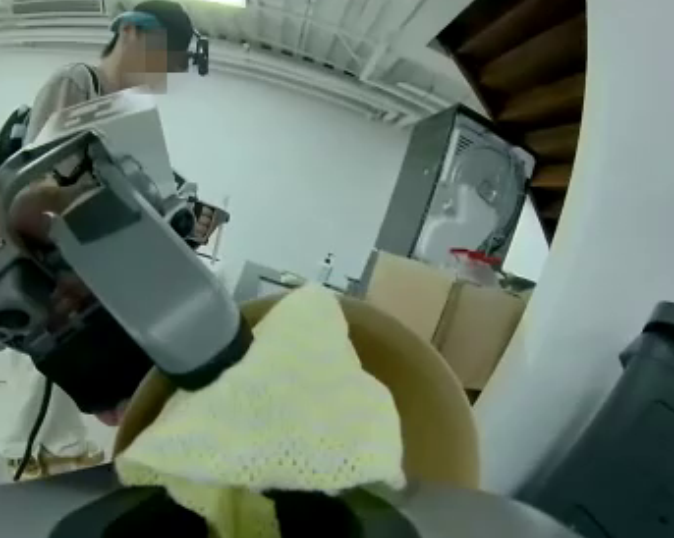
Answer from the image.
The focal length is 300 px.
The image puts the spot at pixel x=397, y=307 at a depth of 0.96 meters.
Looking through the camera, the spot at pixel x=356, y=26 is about 2.20 meters away.
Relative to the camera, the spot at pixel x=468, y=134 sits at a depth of 1.47 meters.
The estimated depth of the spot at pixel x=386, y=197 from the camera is 3.42 meters.
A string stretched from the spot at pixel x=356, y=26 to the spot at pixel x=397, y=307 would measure 2.47 meters.
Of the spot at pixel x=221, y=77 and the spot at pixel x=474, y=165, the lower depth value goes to the spot at pixel x=474, y=165.
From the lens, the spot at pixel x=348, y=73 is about 2.92 meters away.
